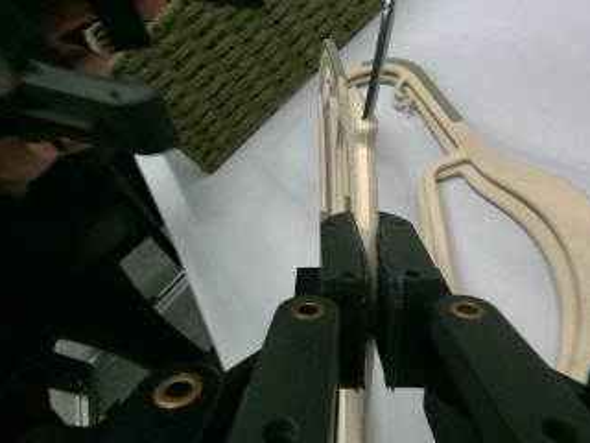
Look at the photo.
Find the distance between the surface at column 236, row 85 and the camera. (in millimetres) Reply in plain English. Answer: The surface at column 236, row 85 is at a depth of 345 mm.
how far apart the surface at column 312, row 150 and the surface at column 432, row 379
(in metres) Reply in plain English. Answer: distance from the surface at column 312, row 150 to the surface at column 432, row 379 is roughly 0.248 m
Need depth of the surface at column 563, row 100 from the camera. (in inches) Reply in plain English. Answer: Relative to the camera, the surface at column 563, row 100 sits at a depth of 7.9 in.
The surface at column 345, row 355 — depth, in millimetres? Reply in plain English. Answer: Seen from the camera, the surface at column 345, row 355 lies at a depth of 78 mm.
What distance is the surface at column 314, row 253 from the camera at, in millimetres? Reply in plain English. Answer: From where the picture was taken, the surface at column 314, row 253 is about 244 mm away.
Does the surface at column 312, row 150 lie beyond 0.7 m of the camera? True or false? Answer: false
